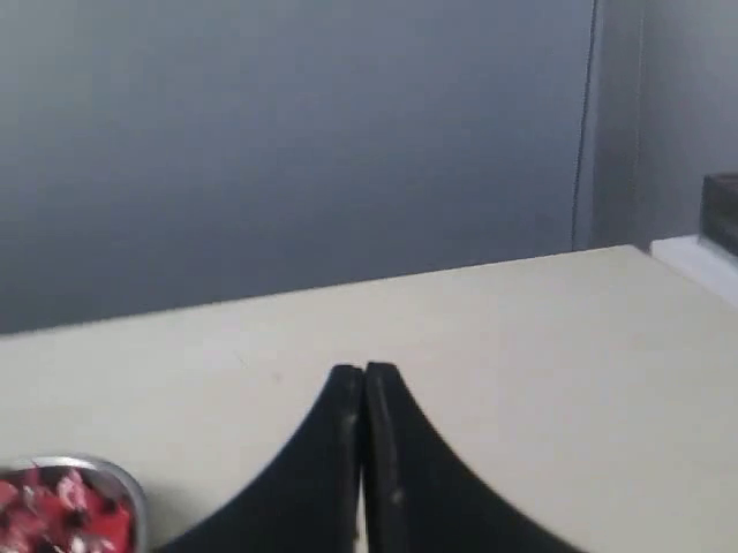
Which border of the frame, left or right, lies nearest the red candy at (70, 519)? left
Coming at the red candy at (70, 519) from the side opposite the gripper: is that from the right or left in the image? left
